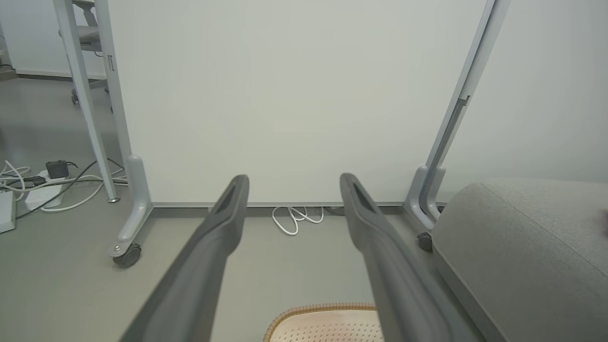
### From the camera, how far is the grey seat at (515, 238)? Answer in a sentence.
From the lens, the grey seat at (515, 238) is about 0.457 m away.

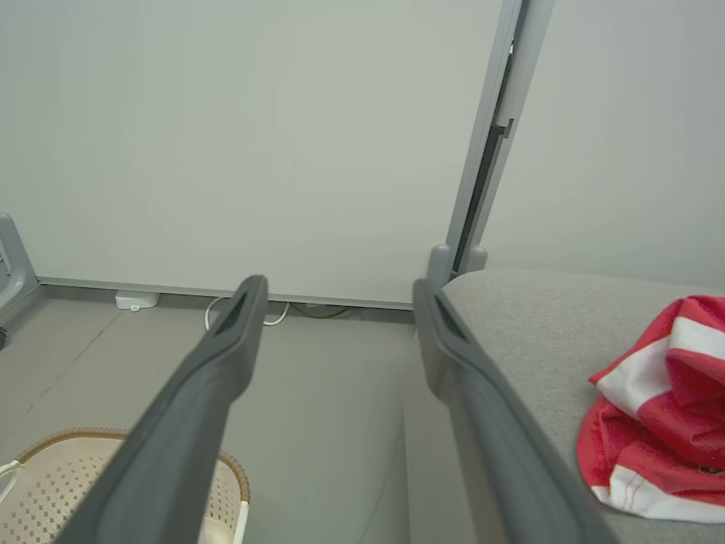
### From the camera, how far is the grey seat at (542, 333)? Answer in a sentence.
From the lens, the grey seat at (542, 333) is about 0.387 m away.

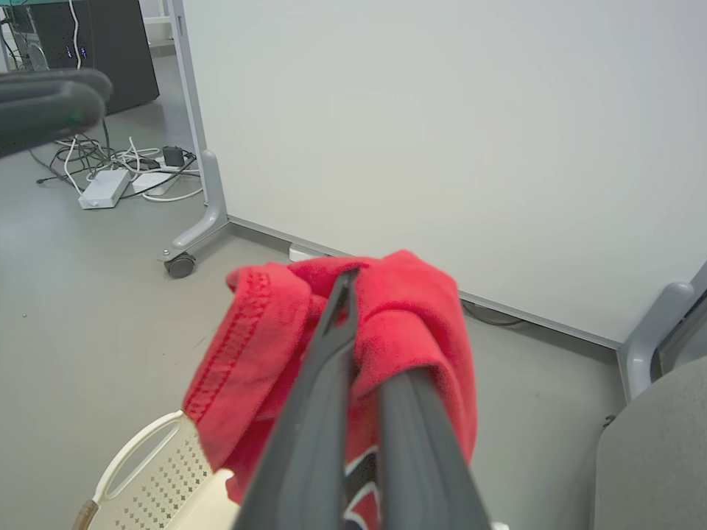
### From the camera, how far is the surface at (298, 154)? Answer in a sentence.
From the lens, the surface at (298, 154) is about 0.726 m away.

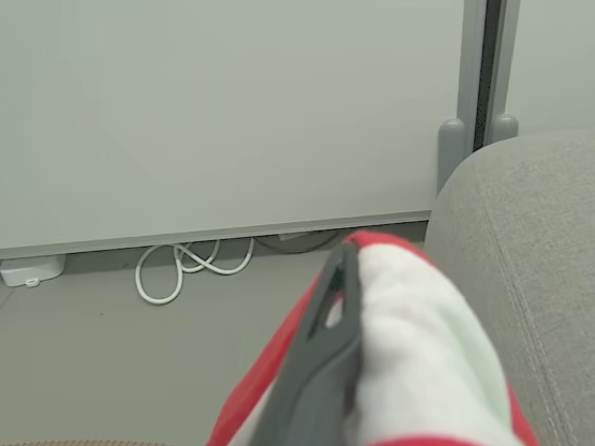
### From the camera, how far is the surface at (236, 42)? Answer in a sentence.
From the lens, the surface at (236, 42) is about 0.698 m away.

